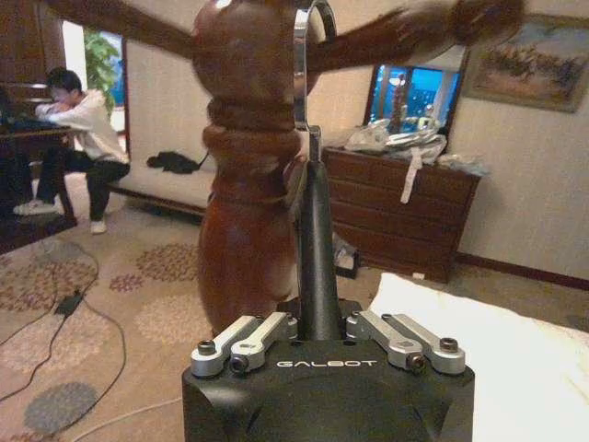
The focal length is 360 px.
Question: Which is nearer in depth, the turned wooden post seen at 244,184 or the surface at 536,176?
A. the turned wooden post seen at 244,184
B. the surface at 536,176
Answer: A

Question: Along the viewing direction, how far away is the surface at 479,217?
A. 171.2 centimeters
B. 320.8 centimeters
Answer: B

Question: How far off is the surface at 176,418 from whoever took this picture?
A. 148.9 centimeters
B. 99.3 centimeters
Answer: A

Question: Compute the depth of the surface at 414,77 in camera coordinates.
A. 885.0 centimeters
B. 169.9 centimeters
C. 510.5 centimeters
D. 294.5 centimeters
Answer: D

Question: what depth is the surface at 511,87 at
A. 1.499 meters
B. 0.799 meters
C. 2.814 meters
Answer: C

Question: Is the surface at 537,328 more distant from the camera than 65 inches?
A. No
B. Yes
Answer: A

